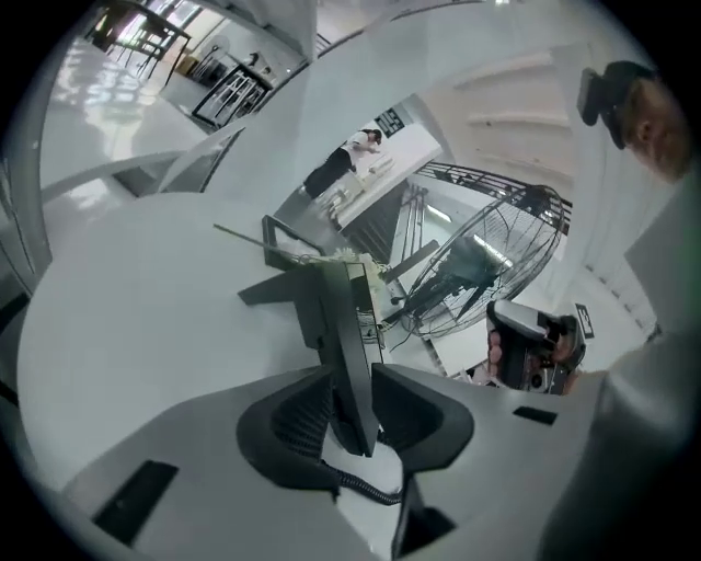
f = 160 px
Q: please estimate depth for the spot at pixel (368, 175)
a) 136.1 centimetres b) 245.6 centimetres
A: b)
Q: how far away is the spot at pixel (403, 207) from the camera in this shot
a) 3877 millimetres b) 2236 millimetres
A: a)
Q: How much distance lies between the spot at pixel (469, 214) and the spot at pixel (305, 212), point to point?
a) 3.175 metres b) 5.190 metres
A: a)
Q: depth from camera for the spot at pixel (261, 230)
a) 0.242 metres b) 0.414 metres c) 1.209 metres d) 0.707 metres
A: a)
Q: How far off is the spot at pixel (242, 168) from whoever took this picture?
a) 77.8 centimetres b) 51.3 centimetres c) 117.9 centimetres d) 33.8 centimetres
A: d)
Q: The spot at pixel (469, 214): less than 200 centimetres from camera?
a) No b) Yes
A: a)
